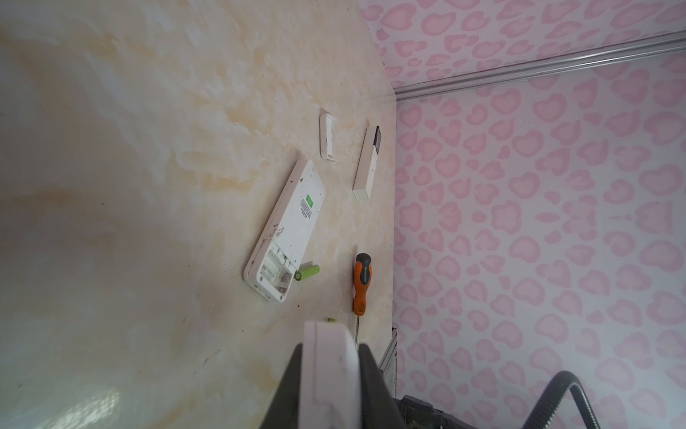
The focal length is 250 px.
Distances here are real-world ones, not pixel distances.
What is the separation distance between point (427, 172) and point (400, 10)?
435 mm

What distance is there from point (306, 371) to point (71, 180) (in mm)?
132

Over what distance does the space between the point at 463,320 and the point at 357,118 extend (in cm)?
66.4

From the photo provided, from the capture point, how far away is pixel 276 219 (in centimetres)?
23.2

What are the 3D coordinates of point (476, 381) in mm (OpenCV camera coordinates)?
(396, 465, 778)

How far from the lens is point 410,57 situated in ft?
2.244

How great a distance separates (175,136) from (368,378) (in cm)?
16.5

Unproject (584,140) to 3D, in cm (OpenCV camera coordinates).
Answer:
(63.0, -18.2, 69.7)

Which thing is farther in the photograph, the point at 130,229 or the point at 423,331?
the point at 423,331

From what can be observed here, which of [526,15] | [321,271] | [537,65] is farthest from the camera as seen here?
[537,65]

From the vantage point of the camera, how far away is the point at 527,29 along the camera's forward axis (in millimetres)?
598

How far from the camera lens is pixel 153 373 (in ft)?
0.466

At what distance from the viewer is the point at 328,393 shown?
63mm

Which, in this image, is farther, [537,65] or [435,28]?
[537,65]

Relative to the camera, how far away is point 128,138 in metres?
0.130

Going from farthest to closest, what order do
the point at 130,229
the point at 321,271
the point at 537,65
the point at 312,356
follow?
the point at 537,65, the point at 321,271, the point at 130,229, the point at 312,356

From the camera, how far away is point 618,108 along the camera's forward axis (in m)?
0.672

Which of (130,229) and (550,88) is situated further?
(550,88)

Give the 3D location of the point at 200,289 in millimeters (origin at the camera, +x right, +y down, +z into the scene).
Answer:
(-99, 48, 171)

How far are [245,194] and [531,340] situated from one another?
0.869 m

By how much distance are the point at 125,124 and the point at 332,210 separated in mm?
267

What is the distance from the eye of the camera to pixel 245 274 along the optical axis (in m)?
0.206

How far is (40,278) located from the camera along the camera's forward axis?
0.100m
